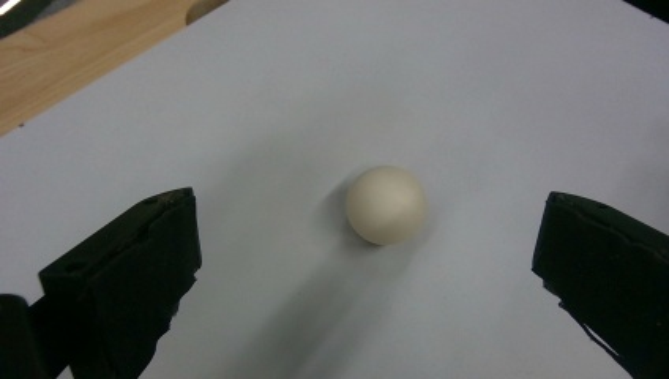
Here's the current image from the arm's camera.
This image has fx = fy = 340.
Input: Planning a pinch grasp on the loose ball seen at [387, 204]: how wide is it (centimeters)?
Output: 4.0
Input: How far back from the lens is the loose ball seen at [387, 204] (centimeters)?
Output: 15.9
